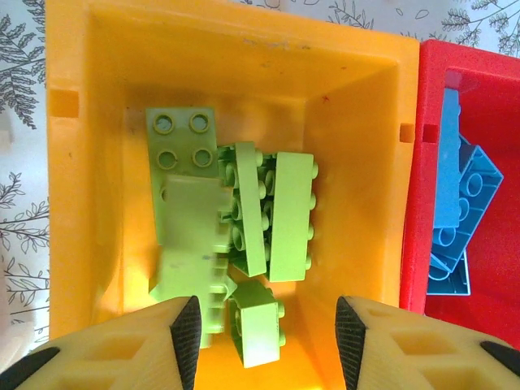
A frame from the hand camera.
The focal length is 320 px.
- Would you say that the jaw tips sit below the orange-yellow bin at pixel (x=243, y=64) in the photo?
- Yes.
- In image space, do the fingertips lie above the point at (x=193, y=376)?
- Yes.
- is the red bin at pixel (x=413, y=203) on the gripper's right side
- yes
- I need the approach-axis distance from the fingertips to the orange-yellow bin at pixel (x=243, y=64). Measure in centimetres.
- Close to 5.9 cm.
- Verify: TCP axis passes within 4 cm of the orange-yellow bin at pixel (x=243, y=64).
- no
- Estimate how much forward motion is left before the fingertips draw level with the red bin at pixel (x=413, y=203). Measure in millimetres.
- About 39 mm, forward only.
